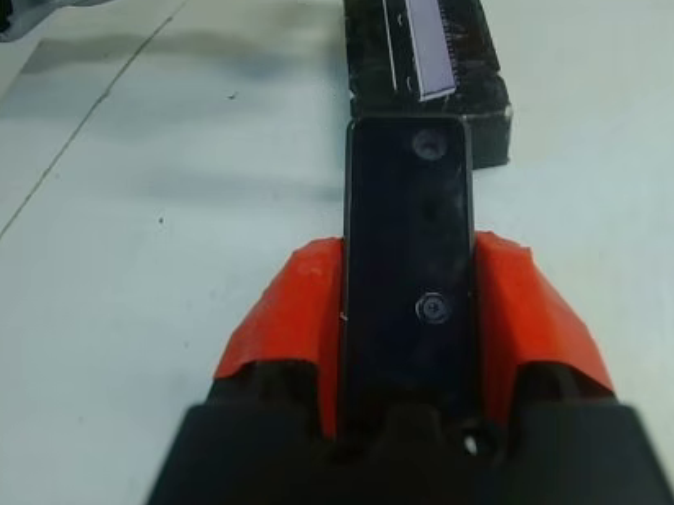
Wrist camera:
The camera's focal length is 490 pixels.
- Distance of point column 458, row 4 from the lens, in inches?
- 8.0 inches
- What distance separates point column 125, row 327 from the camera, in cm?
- 18.1 centimeters
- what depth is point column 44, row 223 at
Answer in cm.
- 21.6 centimeters
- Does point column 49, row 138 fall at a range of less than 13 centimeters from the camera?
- No
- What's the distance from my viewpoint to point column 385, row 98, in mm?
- 182 millimeters
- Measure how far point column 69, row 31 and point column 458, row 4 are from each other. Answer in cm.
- 21.2 centimeters
